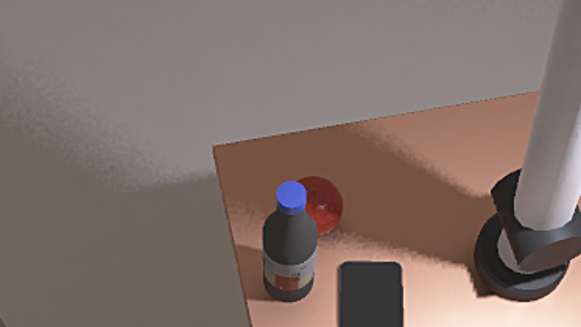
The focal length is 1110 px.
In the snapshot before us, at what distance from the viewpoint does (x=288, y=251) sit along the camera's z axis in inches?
47.14

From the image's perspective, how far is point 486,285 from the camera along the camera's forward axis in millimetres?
1334

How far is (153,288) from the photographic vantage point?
220.2 centimetres

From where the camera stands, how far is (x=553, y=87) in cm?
95.0
